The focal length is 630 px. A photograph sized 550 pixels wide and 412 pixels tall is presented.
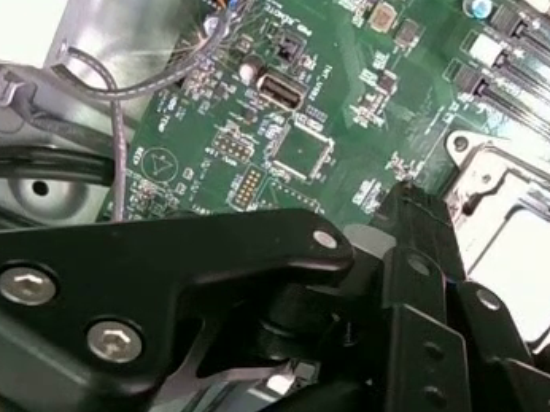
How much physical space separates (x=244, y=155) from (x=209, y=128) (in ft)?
0.048

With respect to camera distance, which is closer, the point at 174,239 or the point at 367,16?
the point at 174,239

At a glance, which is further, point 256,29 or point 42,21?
point 256,29

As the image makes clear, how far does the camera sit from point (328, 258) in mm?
114

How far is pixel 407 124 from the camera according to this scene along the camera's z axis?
21.3cm

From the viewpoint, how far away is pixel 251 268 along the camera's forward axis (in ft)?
0.334

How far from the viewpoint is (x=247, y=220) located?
0.373ft

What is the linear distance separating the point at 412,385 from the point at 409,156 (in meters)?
0.143

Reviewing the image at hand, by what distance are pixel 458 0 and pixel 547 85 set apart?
4.0cm

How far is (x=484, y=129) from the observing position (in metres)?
0.211

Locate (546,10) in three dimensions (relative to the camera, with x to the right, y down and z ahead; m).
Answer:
(0.082, -0.059, 0.187)

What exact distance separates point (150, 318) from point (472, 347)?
5.9cm

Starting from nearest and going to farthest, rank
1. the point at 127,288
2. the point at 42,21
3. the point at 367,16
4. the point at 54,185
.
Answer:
the point at 127,288, the point at 42,21, the point at 367,16, the point at 54,185

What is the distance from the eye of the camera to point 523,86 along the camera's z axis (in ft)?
0.666

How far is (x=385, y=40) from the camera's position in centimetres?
20.5

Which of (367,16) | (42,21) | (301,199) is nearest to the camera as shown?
(42,21)

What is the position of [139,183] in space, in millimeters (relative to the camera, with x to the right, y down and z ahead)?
(-47, -7, 229)

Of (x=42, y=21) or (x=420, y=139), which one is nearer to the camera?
(x=42, y=21)

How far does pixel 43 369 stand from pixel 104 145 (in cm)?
17.6

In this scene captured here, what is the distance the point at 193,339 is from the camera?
0.327ft

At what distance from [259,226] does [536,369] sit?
0.177ft

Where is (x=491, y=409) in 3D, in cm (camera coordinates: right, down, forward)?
(3.5, 3.3, 9.5)

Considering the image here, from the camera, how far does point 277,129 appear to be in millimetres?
218
